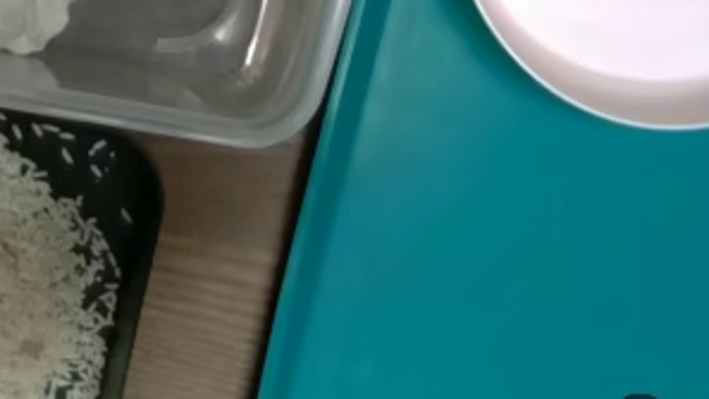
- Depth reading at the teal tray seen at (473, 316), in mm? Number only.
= 343
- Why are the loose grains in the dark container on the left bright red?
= They aren't red; they're whitish.
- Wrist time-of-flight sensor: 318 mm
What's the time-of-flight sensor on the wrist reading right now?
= 318 mm
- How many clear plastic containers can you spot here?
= Just one.
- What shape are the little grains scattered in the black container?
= They are thin and elongated, with narrow ends.
